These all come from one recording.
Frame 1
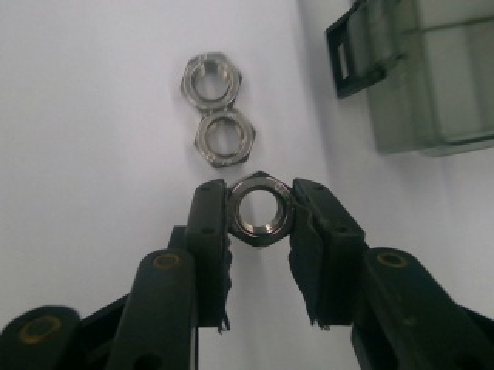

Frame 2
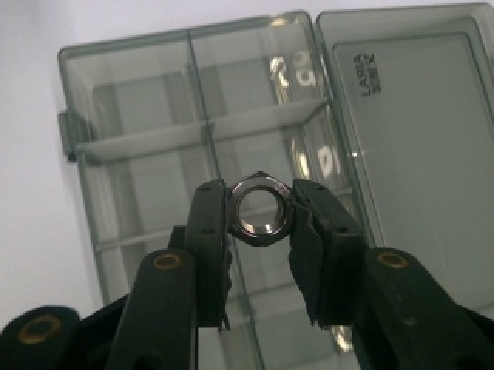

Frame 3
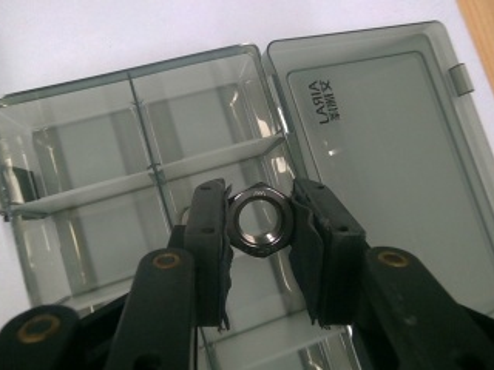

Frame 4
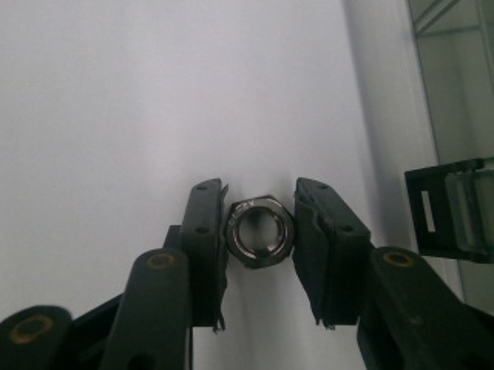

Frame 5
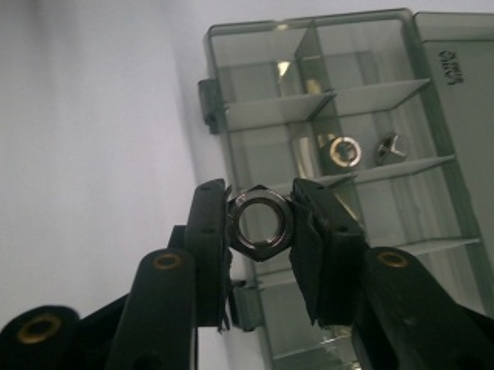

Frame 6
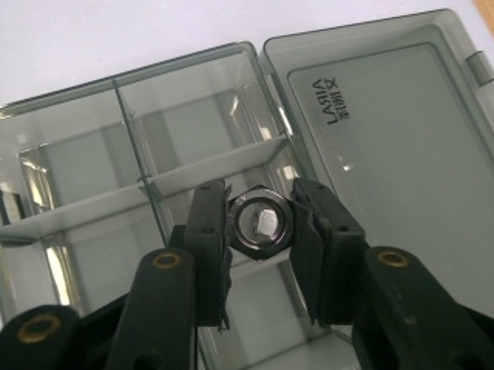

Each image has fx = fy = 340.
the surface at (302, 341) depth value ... 171 mm.
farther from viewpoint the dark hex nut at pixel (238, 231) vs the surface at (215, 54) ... The surface at (215, 54).
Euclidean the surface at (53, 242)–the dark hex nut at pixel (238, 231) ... 121 mm.
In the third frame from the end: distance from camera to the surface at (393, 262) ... 66 mm.
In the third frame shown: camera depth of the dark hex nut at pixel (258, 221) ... 187 mm.
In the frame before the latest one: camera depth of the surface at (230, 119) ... 201 mm.
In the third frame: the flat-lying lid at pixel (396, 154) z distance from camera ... 212 mm.
